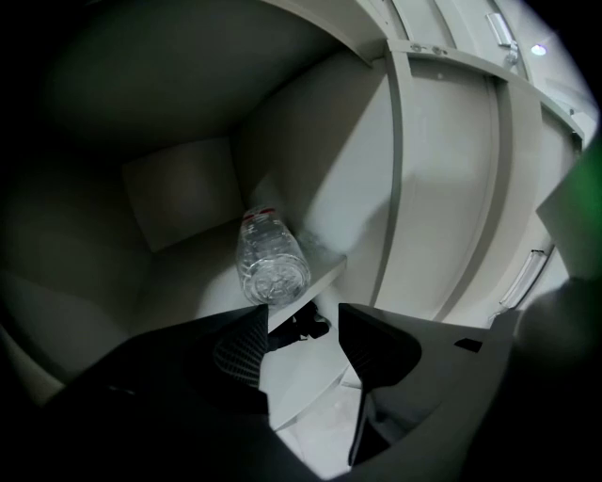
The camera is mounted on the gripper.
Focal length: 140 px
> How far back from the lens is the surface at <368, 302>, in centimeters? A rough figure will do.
approximately 18 cm
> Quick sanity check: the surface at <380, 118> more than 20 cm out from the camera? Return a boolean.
false
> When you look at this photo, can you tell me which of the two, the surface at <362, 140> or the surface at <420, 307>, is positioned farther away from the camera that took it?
the surface at <420, 307>
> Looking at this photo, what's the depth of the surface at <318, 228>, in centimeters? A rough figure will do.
approximately 20 cm
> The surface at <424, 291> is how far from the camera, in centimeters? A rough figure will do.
approximately 12 cm
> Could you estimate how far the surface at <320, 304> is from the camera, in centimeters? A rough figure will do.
approximately 28 cm
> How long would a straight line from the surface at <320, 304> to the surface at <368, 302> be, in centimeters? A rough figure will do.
approximately 12 cm
